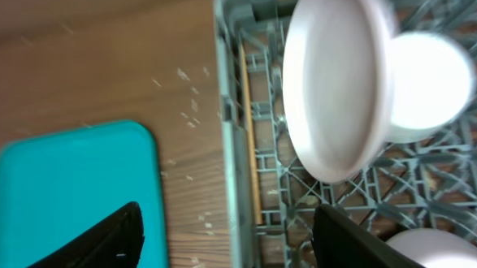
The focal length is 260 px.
distance gripper fingertips→the grey dish rack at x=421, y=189?
Answer: Roughly 31.0 cm
